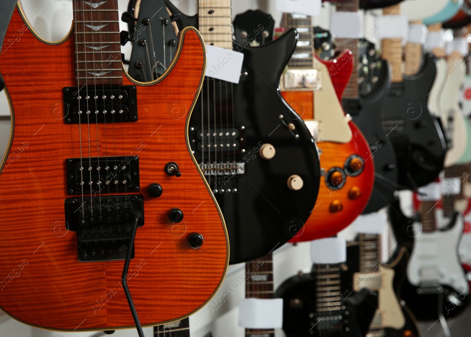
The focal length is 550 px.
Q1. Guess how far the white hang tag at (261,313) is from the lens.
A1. ~122.6 cm

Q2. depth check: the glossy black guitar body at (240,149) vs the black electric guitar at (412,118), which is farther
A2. The black electric guitar

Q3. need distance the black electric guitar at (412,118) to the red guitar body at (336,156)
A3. ~42.7 cm

